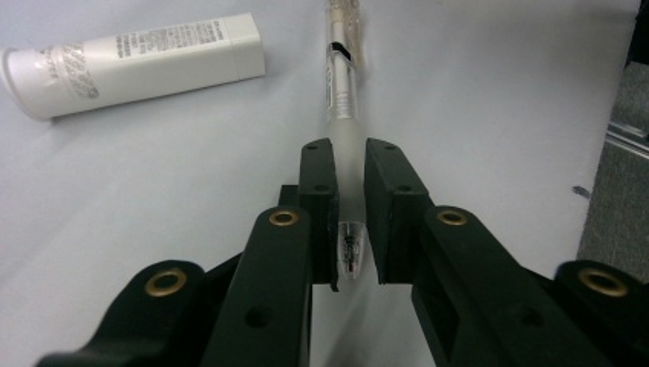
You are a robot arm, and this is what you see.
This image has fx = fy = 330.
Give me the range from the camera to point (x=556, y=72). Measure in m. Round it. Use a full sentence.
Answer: The camera sees point (x=556, y=72) at a depth of 0.15 m.
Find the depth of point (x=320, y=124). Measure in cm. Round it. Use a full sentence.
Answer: In this image, the depth of point (x=320, y=124) is roughly 13 cm.
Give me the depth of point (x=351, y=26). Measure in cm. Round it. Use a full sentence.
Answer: Seen from the camera, point (x=351, y=26) lies at a depth of 15 cm.
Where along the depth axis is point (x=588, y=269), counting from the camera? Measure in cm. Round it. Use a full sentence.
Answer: From the lens, point (x=588, y=269) is about 6 cm away.
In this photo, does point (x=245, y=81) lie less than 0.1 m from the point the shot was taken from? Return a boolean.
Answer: False
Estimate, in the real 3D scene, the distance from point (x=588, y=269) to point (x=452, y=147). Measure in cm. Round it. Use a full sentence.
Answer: A straight line from point (x=588, y=269) to point (x=452, y=147) would be 7 cm long.
